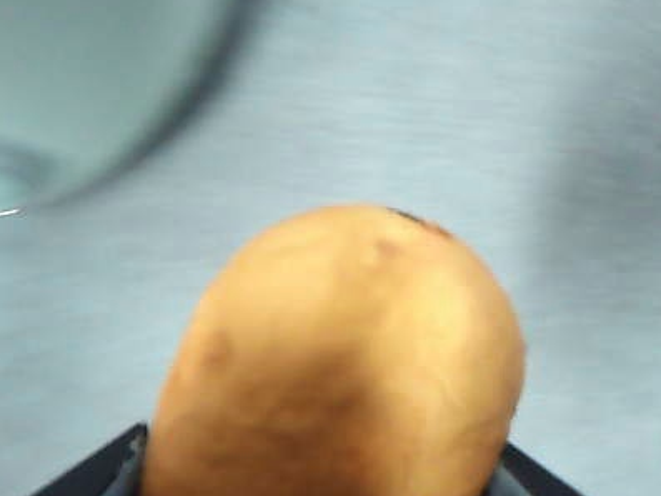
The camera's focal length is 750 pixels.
ok so the point at x=263, y=168 and the point at x=578, y=393, which one is further away from the camera in this shot
Answer in JSON.
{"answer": "point at x=263, y=168"}
ok so the point at x=536, y=338 and the point at x=147, y=257, which one is further away from the camera in this shot
Answer in JSON.
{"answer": "point at x=147, y=257"}
Give the depth of the point at x=172, y=312 relative to the camera. Use inches. Answer in JSON.
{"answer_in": 13.0}
